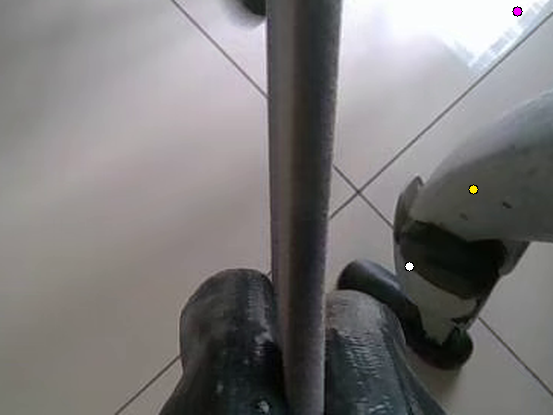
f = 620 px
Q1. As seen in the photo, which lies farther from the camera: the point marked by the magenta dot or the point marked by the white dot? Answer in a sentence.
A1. It would be the point marked by the magenta dot.

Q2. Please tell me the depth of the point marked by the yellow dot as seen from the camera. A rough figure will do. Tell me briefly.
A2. 42 centimeters, roughly.

